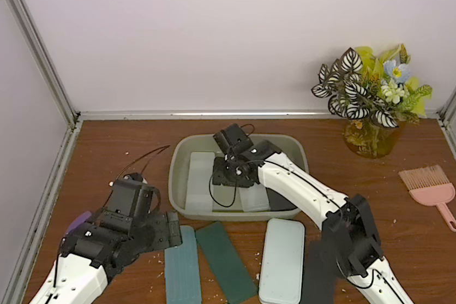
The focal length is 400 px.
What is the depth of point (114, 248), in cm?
54.4
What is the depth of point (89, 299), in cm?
51.5
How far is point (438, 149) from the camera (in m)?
1.162
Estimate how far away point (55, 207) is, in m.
1.044
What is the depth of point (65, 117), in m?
1.239
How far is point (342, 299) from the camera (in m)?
0.874
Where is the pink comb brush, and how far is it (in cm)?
(429, 186), 106.2 cm
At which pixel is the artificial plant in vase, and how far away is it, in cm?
(375, 95), 93.1 cm
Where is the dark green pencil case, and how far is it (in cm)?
(234, 280), 89.9 cm
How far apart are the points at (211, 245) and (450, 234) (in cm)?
59.3
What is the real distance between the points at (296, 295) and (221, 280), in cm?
17.0
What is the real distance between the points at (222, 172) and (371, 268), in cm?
41.3
